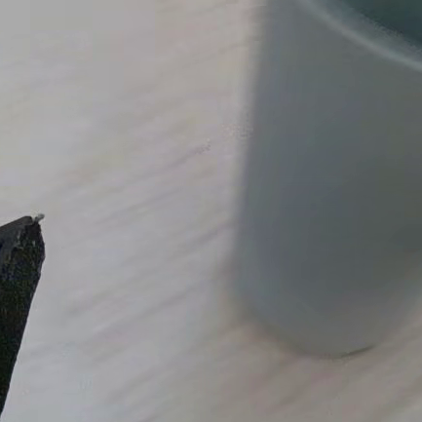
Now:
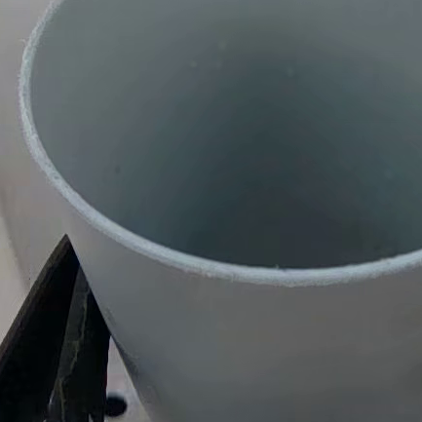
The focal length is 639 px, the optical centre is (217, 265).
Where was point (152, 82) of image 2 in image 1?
out of view
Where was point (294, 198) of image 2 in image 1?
out of view
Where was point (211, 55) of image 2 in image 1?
out of view
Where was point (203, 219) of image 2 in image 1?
out of view
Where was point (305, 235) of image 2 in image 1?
out of view
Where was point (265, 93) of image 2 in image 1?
out of view
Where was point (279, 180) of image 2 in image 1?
out of view
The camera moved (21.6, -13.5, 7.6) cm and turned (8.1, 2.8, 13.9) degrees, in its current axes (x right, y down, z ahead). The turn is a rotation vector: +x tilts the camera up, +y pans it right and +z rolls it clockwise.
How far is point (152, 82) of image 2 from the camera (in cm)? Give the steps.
Same point in image 1: out of view, so can't triangulate
Depth by eye ≈ 11.3 cm
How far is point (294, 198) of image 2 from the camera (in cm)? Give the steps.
Same point in image 1: out of view, so can't triangulate
Depth by eye ≈ 14.7 cm
